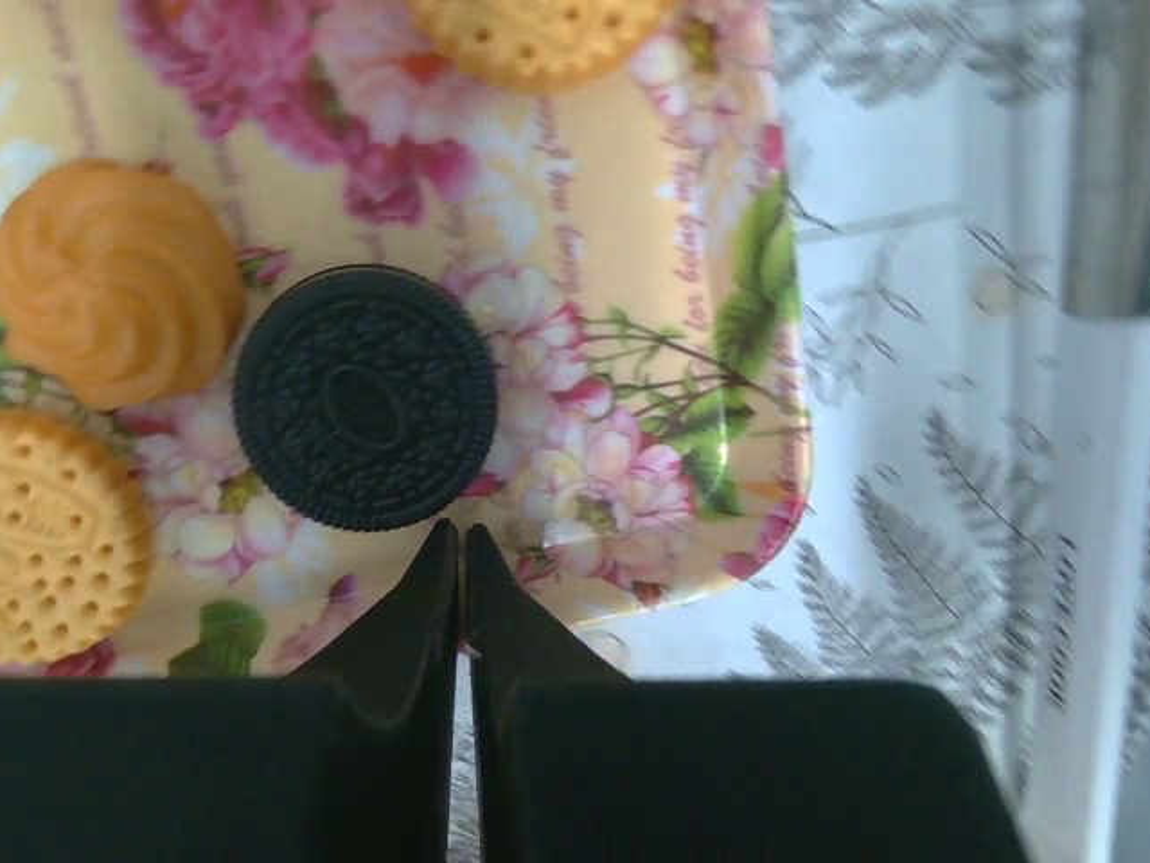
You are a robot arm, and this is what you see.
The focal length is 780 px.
After mirroring the image left-to-right, is the black cookie on the right or left side? -> right
Between saying the black cookie is on the photo's right and saying it is on the photo's left, which is accurate, the first or the second? -> the second
